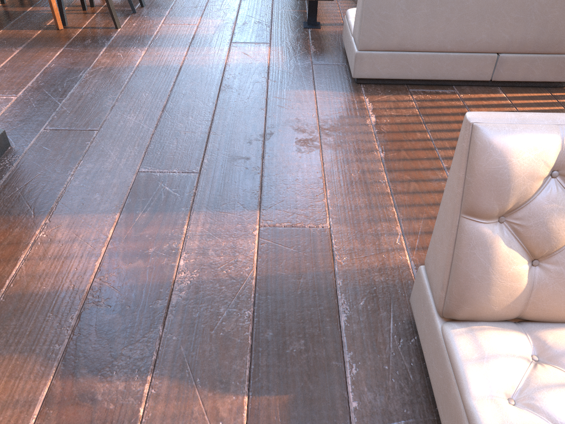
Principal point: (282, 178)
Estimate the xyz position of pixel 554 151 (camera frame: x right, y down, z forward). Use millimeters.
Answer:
(700, -71, 1255)

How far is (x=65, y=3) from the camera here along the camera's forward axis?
4.70 m

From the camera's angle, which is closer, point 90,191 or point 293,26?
point 90,191

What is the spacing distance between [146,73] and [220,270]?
199cm

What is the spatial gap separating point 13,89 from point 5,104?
0.66 feet

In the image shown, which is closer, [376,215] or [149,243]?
[149,243]

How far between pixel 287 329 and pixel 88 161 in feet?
4.84

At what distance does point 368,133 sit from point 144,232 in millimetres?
1414

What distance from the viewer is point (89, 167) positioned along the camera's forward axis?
2546 mm

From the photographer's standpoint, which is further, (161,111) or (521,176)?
(161,111)

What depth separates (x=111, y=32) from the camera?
4091mm

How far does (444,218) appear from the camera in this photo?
1460 millimetres

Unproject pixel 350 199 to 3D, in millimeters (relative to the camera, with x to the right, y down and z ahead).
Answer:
(328, 97, 2371)

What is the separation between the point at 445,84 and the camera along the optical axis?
339 centimetres

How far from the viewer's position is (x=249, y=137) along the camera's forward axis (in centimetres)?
281

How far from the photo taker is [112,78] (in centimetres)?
339

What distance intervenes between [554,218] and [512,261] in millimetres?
156

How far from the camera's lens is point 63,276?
1.94m

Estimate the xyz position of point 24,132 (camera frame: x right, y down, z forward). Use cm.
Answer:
(-148, -27, 280)

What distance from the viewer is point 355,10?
3.70m

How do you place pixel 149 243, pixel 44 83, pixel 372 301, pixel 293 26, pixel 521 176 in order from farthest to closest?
pixel 293 26 → pixel 44 83 → pixel 149 243 → pixel 372 301 → pixel 521 176

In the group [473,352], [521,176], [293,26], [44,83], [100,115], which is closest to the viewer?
[521,176]

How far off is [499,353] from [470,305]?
142mm
